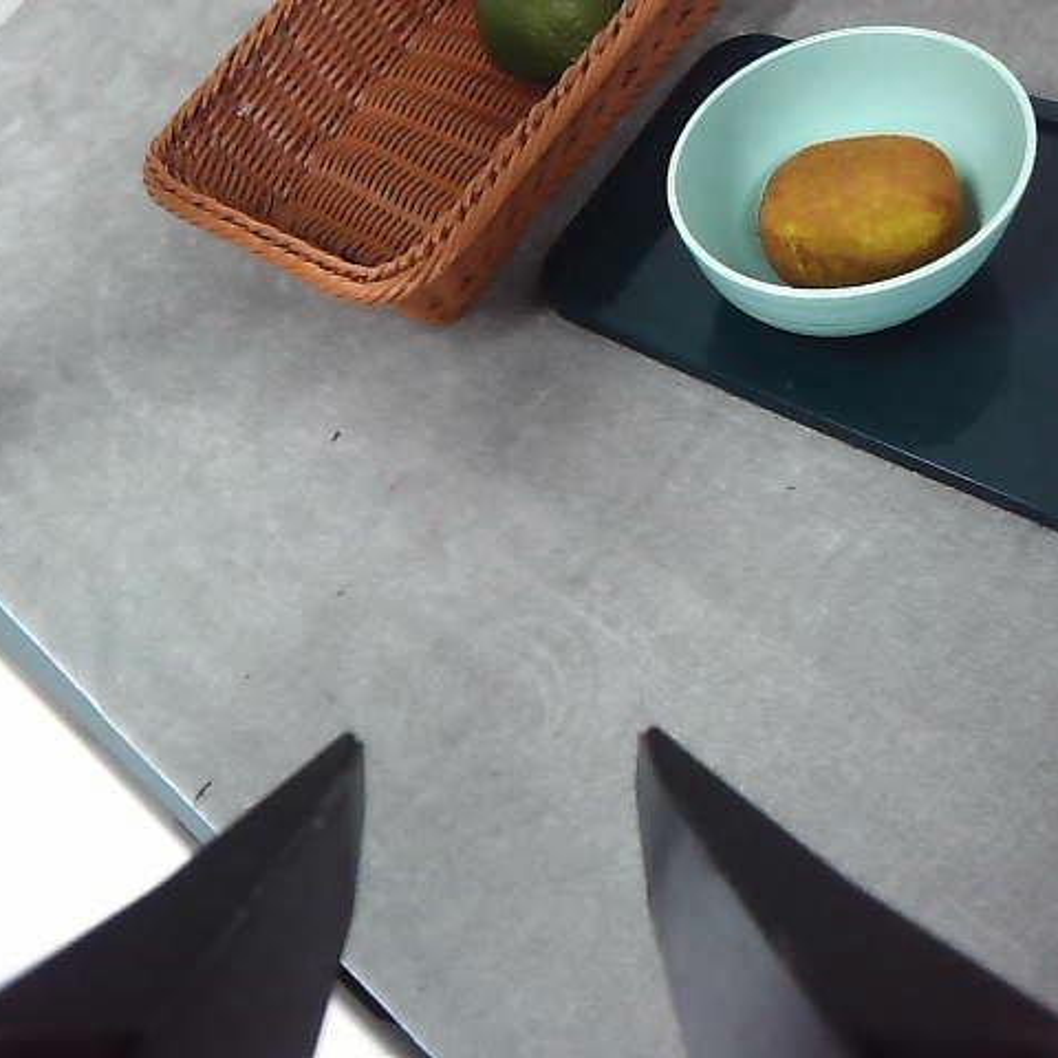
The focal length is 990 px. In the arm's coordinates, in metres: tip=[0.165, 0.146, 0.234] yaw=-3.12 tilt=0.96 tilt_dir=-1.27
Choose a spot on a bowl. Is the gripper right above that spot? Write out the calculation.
Bowl: at (878, 78)
Spot straight below the gripper: (755, 975)
Gap right in the picture ≈ 0.091 m
Gap up in the picture ≈ 0.299 m
Picture right, in the arm's axes = (cos(yaw), sin(yaw)) = (cos(-3.12), sin(-3.12)) = (-1.000, -0.022)
Picture up, in the arm's axes = (-sin(yaw), cos(yaw)) = (0.022, -1.000)
Move = gap right · picture right + gap up · picture up = 0.091 · (-1.000, -0.022) + 0.299 · (0.022, -1.000) = (-0.084, -0.301) m
New position = tip + move = (0.165, 0.146) + (-0.084, -0.301) = (0.081, -0.155) m
Distance to move = √((-0.084)² + (-0.301)²) = 0.313 m
Lined up (within 0.02 m)? 0.313 ≥ 0.02, so no
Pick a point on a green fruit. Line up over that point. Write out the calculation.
Green fruit: at (534, 38)
Spot straight below the gripper: (755, 975)
Gap right in the picture ≈ -0.038 m
Gap up in the picture ≈ 0.371 m
Picture right, in the arm's axes = (cos(yaw), sin(yaw)) = (cos(-3.12), sin(-3.12)) = (-1.000, -0.022)
Picture up, in the arm's axes = (-sin(yaw), cos(yaw)) = (0.022, -1.000)
Move = gap right · picture right + gap up · picture up = -0.038 · (-1.000, -0.022) + 0.371 · (0.022, -1.000) = (0.046, -0.370) m
New position = tip + move = (0.165, 0.146) + (0.046, -0.370) = (0.211, -0.224) m
Distance to move = √(0.046² + (-0.370)²) = 0.373 m
Lined up before moving (within 0.02 m)? 0.373 ≥ 0.02, so no
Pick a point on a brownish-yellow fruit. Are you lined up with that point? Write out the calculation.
Brownish-yellow fruit: at (858, 210)
Spot straight below the gripper: (755, 975)
Gap right in the picture ≈ 0.074 m
Gap up in the picture ≈ 0.235 m
Picture right, in the arm's axes = (cos(yaw), sin(yaw)) = (cos(-3.12), sin(-3.12)) = (-1.000, -0.022)
Picture up, in the arm's axes = (-sin(yaw), cos(yaw)) = (0.022, -1.000)
Move = gap right · picture right + gap up · picture up = 0.074 · (-1.000, -0.022) + 0.235 · (0.022, -1.000) = (-0.069, -0.237) m
New position = tip + move = (0.165, 0.146) + (-0.069, -0.237) = (0.096, -0.091) m
Distance to move = √((-0.069)² + (-0.237)²) = 0.247 m
Lined up (within 0.02 m)? 0.247 ≥ 0.02, so no
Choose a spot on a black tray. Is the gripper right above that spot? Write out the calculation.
Black tray: at (1030, 395)
Spot straight below the gripper: (755, 975)
Gap right in the picture ≈ 0.117 m
Gap up in the picture ≈ 0.178 m
Picture right, in the arm's axes = (cos(yaw), sin(yaw)) = (cos(-3.12), sin(-3.12)) = (-1.000, -0.022)
Picture up, in the arm's axes = (-sin(yaw), cos(yaw)) = (0.022, -1.000)
Move = gap right · picture right + gap up · picture up = 0.117 · (-1.000, -0.022) + 0.178 · (0.022, -1.000) = (-0.113, -0.181) m
New position = tip + move = (0.165, 0.146) + (-0.113, -0.181) = (0.052, -0.035) m
Distance to move = √((-0.113)² + (-0.181)²) = 0.213 m
Lined up (within 0.02 m)? 0.213 ≥ 0.02, so no
